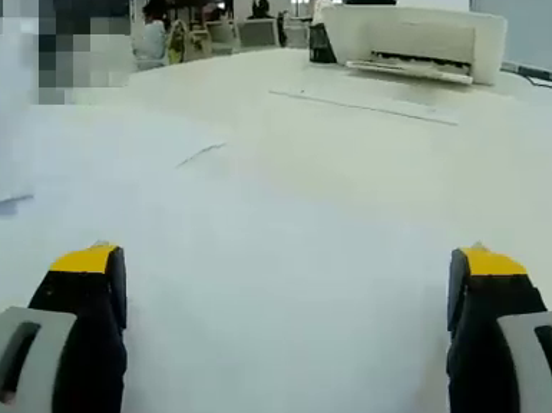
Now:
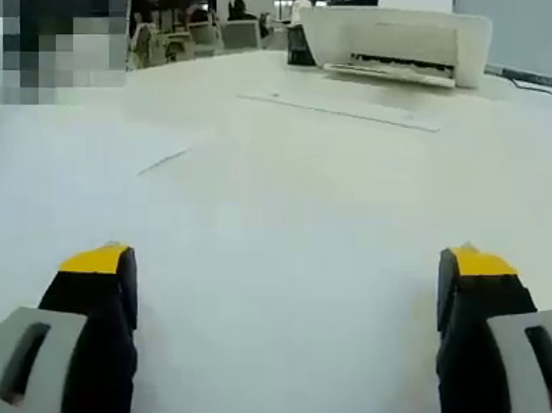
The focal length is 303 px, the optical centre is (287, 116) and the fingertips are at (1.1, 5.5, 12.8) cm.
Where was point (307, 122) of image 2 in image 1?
[329, 118]
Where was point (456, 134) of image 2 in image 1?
[475, 128]
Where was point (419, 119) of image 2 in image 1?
[437, 115]
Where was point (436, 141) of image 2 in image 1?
[453, 138]
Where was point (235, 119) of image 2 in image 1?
[258, 115]
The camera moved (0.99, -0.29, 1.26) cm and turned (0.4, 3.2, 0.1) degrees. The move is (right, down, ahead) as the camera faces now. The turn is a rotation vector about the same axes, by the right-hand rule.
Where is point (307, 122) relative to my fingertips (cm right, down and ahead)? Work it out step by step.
Match in image 1: (329, 118)
Lens distortion: small
Corrected for the turn = (329, 118) rotated by (-0.4, -3.2, -0.1) degrees = (312, 120)
Disparity in x = 312 − 307 = 5 px, too small to triangulate
Depth by eye ≈ 33.9 cm
Right of the camera = (x − centre x) × depth / focal length = (307 − 287) × 33.9 / 303 = 2.2 cm
Down from the camera = (y − centre y) × depth / focal length = (122 − 116) × 33.9 / 303 = 0.7 cm
Offset = (right, down, depth) − fingertips = (2.2, 0.7, 33.9) − (1.1, 5.5, 12.8) = (1.1, -4.8, 21.1) cm
Between the fingers? no
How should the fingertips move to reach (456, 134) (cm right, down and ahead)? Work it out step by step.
Match in image 1: (475, 128)
Lens distortion: too large to triangulate
Depth by eye ≈ 30.1 cm
Right of the camera ≈ 19.0 cm
Down from the camera ≈ 1.9 cm
Offset = (right, down, depth) − fingertips = (19.0, 1.9, 30.1) − (1.1, 5.5, 12.8) = (17.9, -3.6, 17.3) cm
Between the fingers? no
